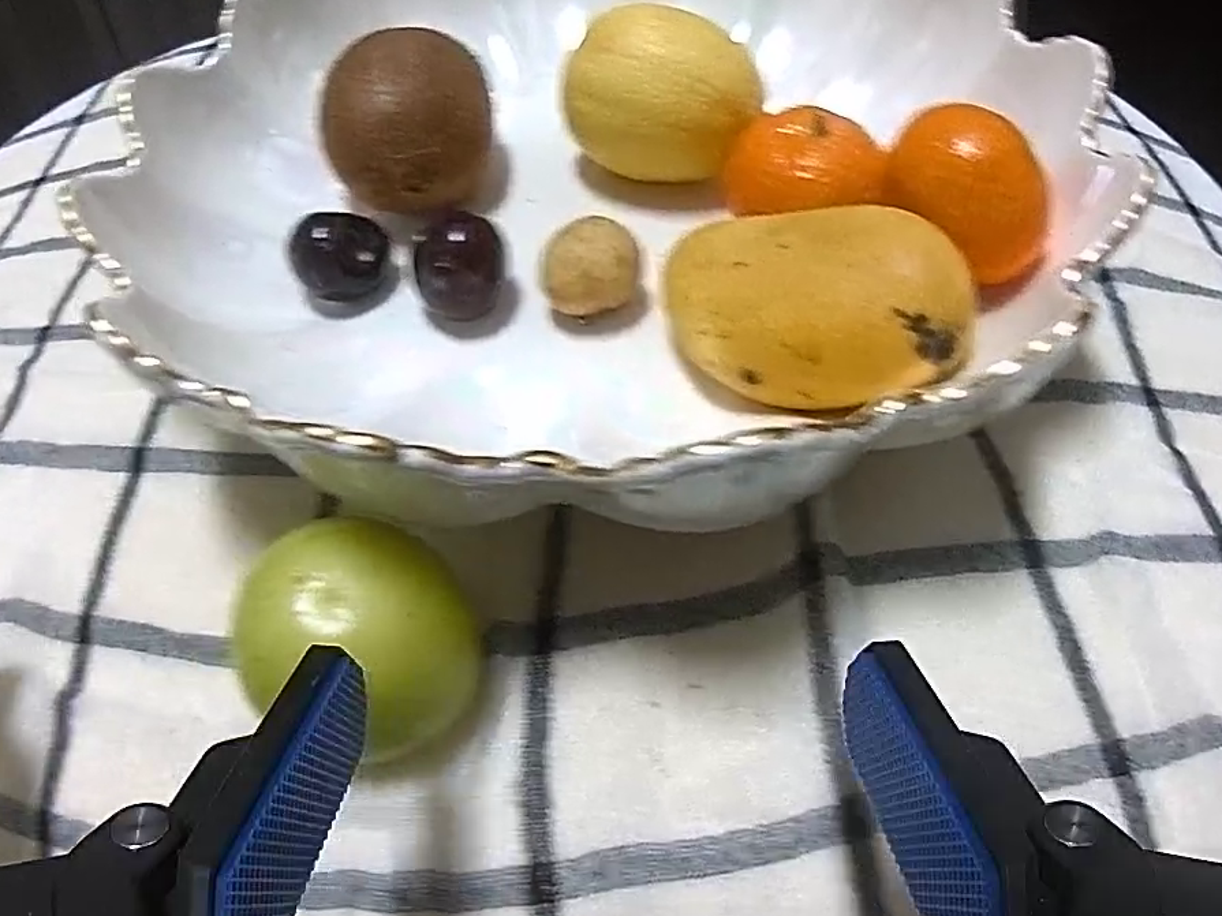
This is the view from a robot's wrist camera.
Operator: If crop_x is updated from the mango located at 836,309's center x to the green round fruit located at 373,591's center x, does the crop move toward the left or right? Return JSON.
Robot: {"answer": "left"}
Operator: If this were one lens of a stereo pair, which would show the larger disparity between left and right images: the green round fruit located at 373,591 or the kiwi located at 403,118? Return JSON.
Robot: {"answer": "the green round fruit"}
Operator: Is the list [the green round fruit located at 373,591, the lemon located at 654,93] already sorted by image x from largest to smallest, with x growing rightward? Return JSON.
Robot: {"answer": "no"}
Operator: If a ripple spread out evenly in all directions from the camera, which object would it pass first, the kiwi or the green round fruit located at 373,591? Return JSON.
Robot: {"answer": "the green round fruit"}
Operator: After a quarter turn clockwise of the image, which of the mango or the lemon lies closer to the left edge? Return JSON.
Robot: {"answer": "the mango"}
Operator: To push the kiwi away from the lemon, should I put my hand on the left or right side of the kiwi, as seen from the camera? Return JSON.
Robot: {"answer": "right"}
